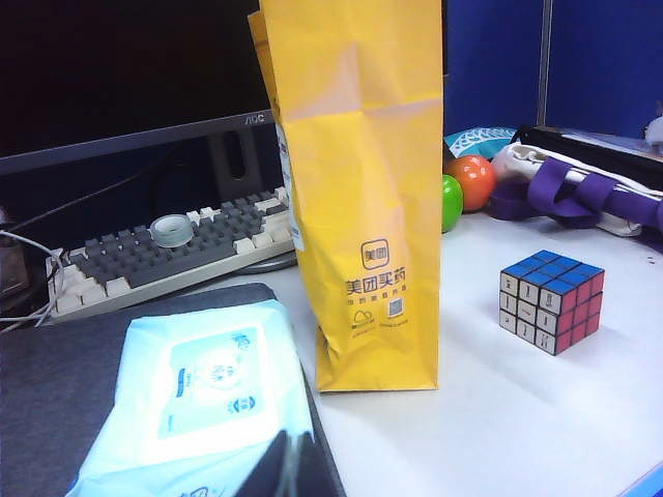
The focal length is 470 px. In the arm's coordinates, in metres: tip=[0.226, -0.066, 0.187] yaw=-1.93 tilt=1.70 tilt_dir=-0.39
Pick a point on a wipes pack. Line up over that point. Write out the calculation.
Wipes pack: pixel (210, 382)
Going straight down, the gripper lands: below the image
Gap right in the image ≈ -0.087 m
Gap up in the image ≈ 0.163 m
Image right, in the arm's axes = (cos(yaw), sin(yaw)) = (cos(-1.93), sin(-1.93)) = (-0.352, -0.936)
Image up, in the arm's axes = (-sin(yaw), cos(yaw)) = (0.936, -0.352)
Move = gap right * image right + gap up * image up = -0.087 * (-0.352, -0.936) + 0.163 * (0.936, -0.352) = (0.183, 0.024) m
Target = tip + move = (0.226, -0.066) + (0.183, 0.024) = (0.409, -0.042) m
Distance to move = sqrt(0.183^2 + 0.024^2) = 0.185 m
Lined up already (within 0.02 m)? 0.185 >= 0.02, so no
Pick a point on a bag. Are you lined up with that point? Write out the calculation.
Bag: pixel (350, 67)
Going straight down, the gripper lands: below the image
Gap right in the image ≈ 0.026 m
Gap up in the image ≈ 0.210 m
Image right, in the arm's axes = (cos(yaw), sin(yaw)) = (cos(-1.93), sin(-1.93)) = (-0.352, -0.936)
Image up, in the arm's axes = (-sin(yaw), cos(yaw)) = (0.936, -0.352)
Move = gap right * image right + gap up * image up = 0.026 * (-0.352, -0.936) + 0.210 * (0.936, -0.352) = (0.187, -0.098) m
Target = tip + move = (0.226, -0.066) + (0.187, -0.098) = (0.413, -0.164) m
Distance to move = sqrt(0.187^2 + (-0.098)^2) = 0.211 m
Lined up (within 0.02 m)? 0.211 >= 0.02, so no
